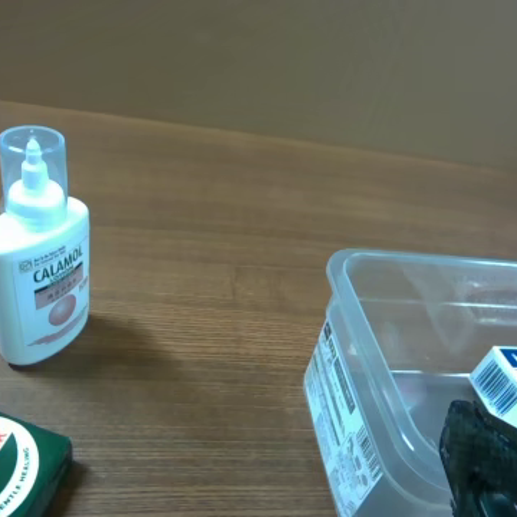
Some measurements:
The side-to-side move that centers the gripper on the white Calamol bottle seen at (x=36, y=237) is 9.0 centimeters to the left.
Laterally, the container seen at (x=422, y=310) lies away from the gripper tips by 12.6 centimeters to the right.
